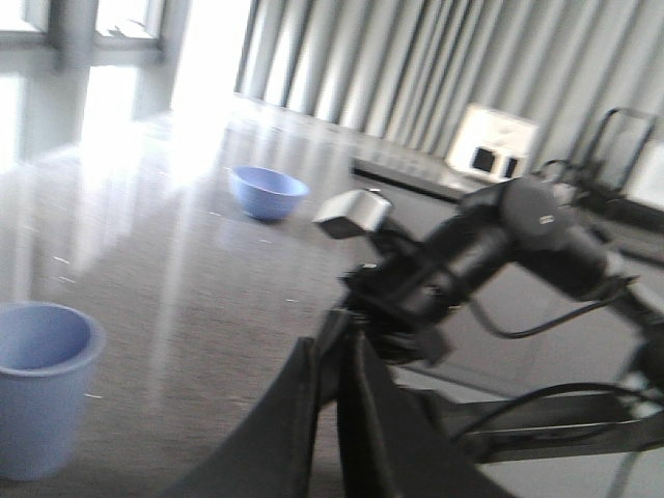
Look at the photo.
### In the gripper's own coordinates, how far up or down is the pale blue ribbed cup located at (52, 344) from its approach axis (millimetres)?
down 153 millimetres

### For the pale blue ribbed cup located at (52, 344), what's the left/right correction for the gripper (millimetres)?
left 213 millimetres

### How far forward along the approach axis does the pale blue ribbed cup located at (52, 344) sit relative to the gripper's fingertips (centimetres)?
approximately 24.9 centimetres

